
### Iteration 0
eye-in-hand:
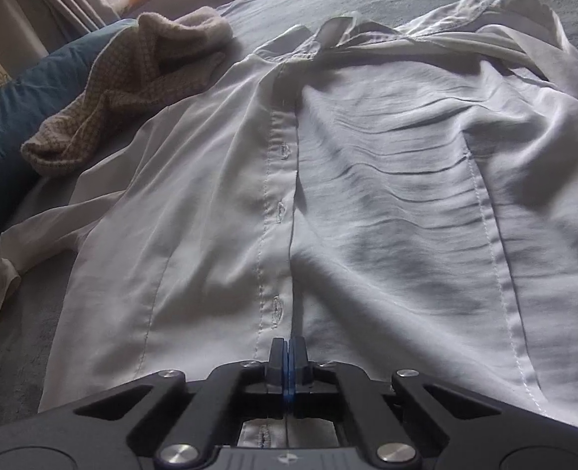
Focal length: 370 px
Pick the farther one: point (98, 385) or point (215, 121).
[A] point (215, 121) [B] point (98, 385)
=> A
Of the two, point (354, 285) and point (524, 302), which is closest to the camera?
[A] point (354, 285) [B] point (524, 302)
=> B
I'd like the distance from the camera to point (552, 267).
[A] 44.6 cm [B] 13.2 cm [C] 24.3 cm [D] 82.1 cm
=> B

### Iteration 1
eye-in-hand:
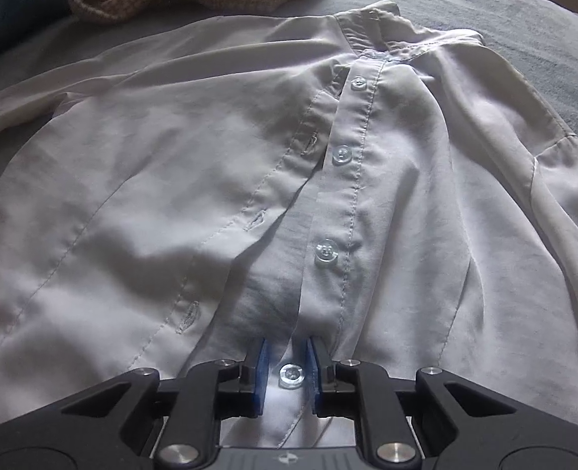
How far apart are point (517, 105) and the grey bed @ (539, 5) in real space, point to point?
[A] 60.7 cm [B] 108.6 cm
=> A

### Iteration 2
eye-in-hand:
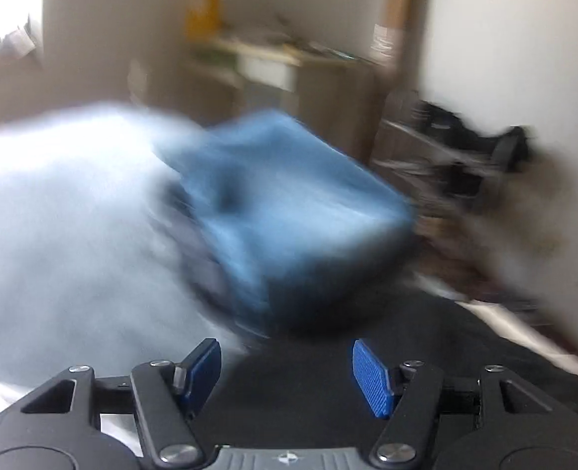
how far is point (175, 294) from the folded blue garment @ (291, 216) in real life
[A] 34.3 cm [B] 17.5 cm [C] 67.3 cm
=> B
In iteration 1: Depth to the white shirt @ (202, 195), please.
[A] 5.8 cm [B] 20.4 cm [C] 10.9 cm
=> B
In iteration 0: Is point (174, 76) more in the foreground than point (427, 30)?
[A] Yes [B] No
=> B
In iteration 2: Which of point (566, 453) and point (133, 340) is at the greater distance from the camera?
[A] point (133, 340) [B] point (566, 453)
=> A
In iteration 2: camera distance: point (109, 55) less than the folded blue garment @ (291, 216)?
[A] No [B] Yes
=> A
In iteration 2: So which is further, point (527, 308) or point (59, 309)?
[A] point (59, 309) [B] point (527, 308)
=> B
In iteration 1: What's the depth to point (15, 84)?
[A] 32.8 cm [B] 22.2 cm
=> A
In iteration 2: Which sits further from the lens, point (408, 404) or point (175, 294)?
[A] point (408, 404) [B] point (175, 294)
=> B
